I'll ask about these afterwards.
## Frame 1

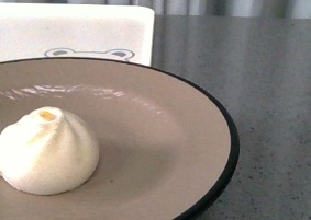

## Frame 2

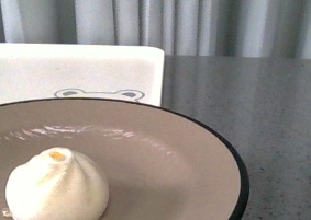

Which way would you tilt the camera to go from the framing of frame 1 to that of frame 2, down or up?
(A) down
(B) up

B

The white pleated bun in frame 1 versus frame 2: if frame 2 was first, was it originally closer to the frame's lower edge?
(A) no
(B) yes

B

